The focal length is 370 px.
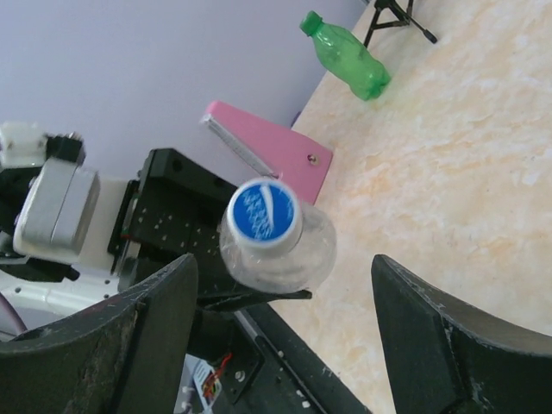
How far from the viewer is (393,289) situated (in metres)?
0.12

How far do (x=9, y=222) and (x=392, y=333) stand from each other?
0.26 meters

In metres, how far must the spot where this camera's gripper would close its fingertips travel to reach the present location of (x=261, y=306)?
0.42

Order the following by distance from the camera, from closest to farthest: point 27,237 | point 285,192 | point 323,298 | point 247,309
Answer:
point 285,192
point 27,237
point 323,298
point 247,309

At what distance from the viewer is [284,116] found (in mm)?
855

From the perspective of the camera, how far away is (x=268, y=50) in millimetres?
816

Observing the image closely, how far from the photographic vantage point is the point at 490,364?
0.06 meters

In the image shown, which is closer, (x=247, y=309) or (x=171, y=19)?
(x=247, y=309)

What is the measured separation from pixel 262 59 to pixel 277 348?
609mm

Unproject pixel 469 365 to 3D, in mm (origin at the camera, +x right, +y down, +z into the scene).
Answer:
(36, 29, 66)

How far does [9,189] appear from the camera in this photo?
0.24 m

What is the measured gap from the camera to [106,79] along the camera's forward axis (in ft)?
2.32

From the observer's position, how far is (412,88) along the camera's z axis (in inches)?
20.41

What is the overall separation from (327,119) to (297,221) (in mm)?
570

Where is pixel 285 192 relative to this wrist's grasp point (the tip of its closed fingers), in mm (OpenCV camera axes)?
(0, -27, 1)

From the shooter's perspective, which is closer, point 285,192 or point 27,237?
point 285,192

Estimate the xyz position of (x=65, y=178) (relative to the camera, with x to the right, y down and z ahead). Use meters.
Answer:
(-0.104, -0.014, 0.189)

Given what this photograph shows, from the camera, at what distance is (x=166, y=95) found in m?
0.75

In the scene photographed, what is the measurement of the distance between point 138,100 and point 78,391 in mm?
747

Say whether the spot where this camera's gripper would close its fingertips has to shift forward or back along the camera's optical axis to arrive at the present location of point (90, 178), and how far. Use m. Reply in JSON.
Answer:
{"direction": "forward", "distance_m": 0.046}

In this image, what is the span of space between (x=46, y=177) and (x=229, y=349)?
40.3 centimetres

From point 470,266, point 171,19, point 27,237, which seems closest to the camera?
point 27,237

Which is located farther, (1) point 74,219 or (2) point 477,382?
(1) point 74,219

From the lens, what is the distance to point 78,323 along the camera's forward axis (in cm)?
8.3

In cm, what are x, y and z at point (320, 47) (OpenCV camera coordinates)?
(6.5, -23.2, 54.2)

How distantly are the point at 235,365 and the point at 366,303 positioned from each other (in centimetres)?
21.7

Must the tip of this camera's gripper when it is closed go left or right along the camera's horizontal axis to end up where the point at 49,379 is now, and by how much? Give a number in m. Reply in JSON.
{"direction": "left", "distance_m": 0.038}
